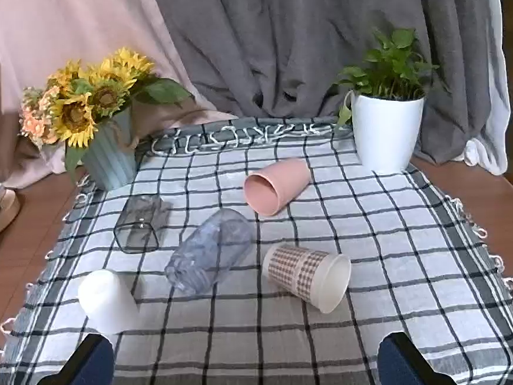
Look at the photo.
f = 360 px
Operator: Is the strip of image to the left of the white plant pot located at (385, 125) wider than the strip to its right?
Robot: yes
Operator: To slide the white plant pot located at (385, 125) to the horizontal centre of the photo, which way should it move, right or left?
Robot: left
